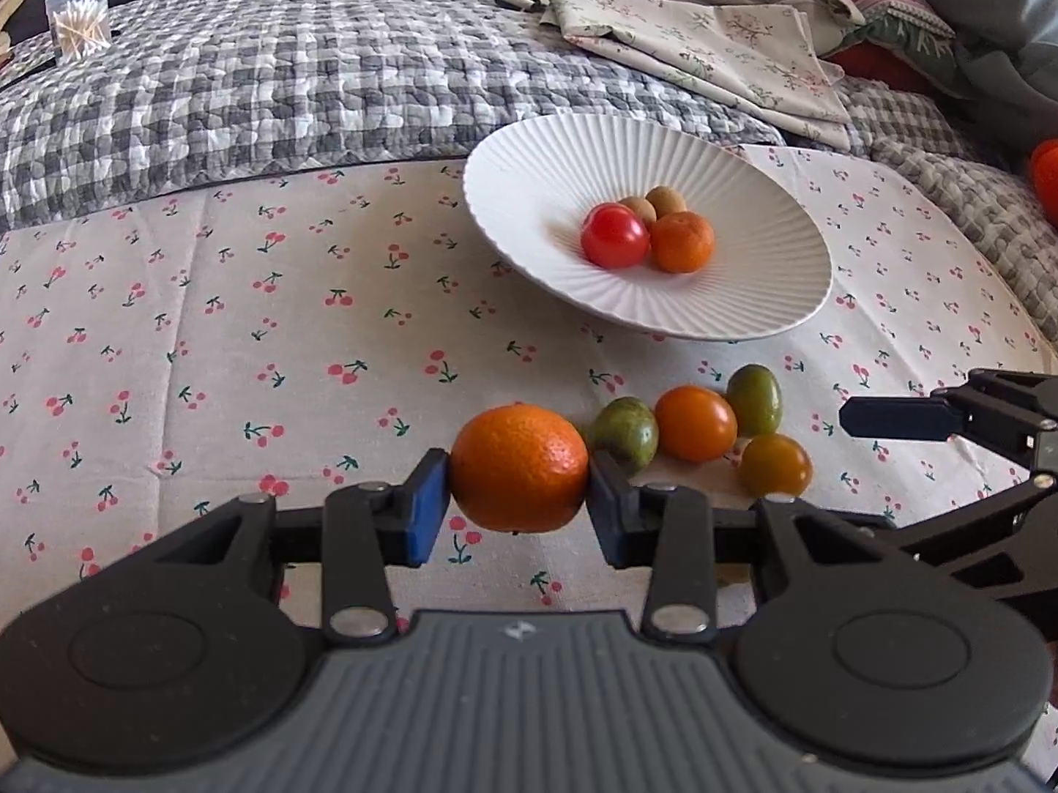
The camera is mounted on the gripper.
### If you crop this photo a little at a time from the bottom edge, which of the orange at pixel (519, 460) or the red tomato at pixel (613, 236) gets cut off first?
the orange

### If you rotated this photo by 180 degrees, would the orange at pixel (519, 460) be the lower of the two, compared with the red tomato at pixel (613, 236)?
no

